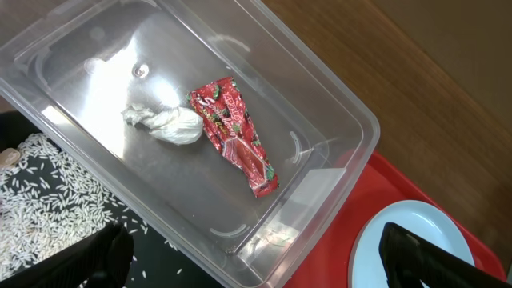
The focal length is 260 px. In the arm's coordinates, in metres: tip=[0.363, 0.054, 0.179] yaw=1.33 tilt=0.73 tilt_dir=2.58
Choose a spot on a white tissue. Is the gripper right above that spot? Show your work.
White tissue: at (174, 125)
Going straight down, the gripper lands at: (206, 216)
Gap right in the image: about -0.037 m
Gap up in the image: about 0.085 m
Image right, in the arm's axes = (cos(yaw), sin(yaw)) = (cos(1.33), sin(1.33)) = (0.238, 0.971)
Image up, in the arm's axes = (-sin(yaw), cos(yaw)) = (-0.971, 0.238)
Move = gap right * image right + gap up * image up = -0.037 * (0.238, 0.971) + 0.085 * (-0.971, 0.238) = (-0.091, -0.016) m
New position = tip + move = (0.363, 0.054) + (-0.091, -0.016) = (0.272, 0.038) m
Length of the move = sqrt((-0.091)^2 + (-0.016)^2) = 0.092 m
Lined up (within 0.02 m)? 0.092 >= 0.02, so no
